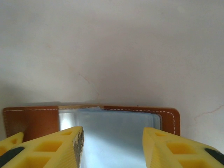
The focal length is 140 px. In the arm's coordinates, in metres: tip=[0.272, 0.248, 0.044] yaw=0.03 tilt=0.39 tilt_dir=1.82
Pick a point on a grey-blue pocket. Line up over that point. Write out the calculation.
Grey-blue pocket: pixel (112, 129)
Going straight down, the gripper lands at: (115, 120)
Gap right in the picture ≈ -0.003 m
Gap up in the picture ≈ -0.009 m
Picture right, in the arm's axes = (cos(yaw), sin(yaw)) = (cos(0.03), sin(0.03)) = (1.000, 0.030)
Picture up, in the arm's axes = (-sin(yaw), cos(yaw)) = (-0.030, 1.000)
Move = gap right * picture right + gap up * picture up = -0.003 * (1.000, 0.030) + (-0.009) * (-0.030, 1.000) = (-0.003, -0.009) m
Target = tip + move = (0.272, 0.248) + (-0.003, -0.009) = (0.269, 0.239) m
Length of the move = sqrt((-0.003)^2 + (-0.009)^2) = 0.009 m
Already lined up (within 0.02 m)? 0.009 < 0.02, so yes
